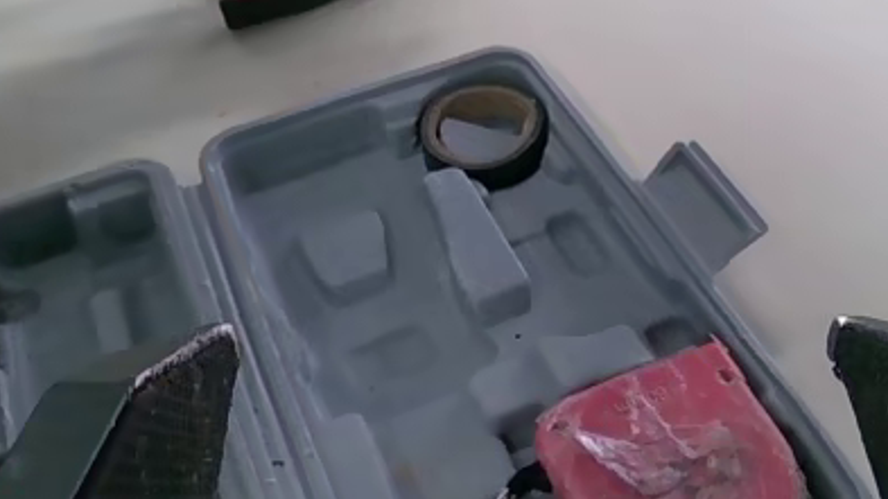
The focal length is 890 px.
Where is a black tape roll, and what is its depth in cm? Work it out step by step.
Pixel: (482, 107)
Opposite edges: (419, 137), (547, 137)
Span in pixels = 547 − 419 = 128 px
Actual span ≈ 4.3 cm
Depth = focal length × actual span ÷ span in pixels = 890 × 4.3 ÷ 128 = 29.9 cm
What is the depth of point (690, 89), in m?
0.317
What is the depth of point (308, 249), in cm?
27.7
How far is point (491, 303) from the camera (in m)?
0.253
